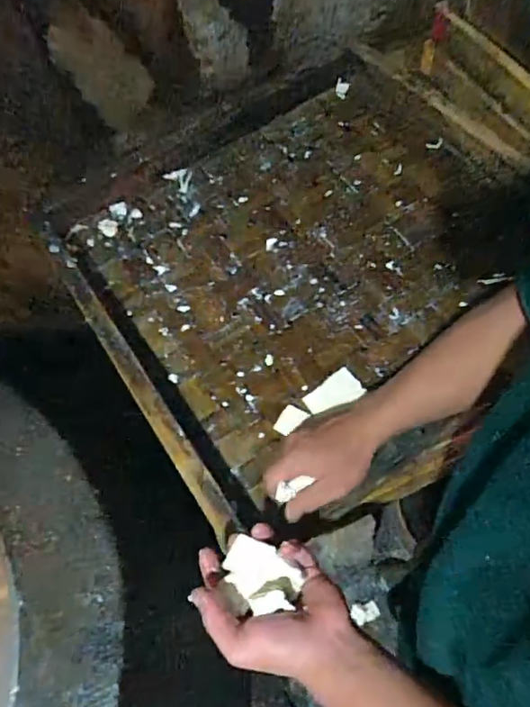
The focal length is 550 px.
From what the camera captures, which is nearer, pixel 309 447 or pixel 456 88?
pixel 309 447

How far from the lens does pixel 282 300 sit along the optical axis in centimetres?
74.2

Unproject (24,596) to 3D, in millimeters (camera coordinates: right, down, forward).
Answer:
(-321, 327, 756)

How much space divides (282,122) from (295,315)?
378 mm

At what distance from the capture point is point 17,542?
79.1cm

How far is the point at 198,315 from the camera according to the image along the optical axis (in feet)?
2.442

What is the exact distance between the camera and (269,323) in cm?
72.7

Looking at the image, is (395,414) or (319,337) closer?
(395,414)

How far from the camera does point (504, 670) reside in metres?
0.373

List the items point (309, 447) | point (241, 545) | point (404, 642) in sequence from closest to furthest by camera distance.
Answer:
point (404, 642) → point (241, 545) → point (309, 447)

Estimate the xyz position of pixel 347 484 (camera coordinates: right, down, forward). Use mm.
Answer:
(82, 129, 533)

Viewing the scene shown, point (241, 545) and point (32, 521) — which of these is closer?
point (241, 545)

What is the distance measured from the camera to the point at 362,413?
0.544 m

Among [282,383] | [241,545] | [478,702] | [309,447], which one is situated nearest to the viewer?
[478,702]

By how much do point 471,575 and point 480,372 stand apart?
0.582 ft

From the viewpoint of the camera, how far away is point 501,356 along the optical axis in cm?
48.5

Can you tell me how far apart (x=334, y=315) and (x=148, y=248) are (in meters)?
0.290

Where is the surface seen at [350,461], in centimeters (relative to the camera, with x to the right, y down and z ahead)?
(8.5, 10.7, 53.5)

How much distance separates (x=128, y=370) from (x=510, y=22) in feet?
2.595

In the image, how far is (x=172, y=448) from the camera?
0.619m

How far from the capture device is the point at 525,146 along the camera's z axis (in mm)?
735

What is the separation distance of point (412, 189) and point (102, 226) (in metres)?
0.460

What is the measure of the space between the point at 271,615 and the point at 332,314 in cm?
39.6
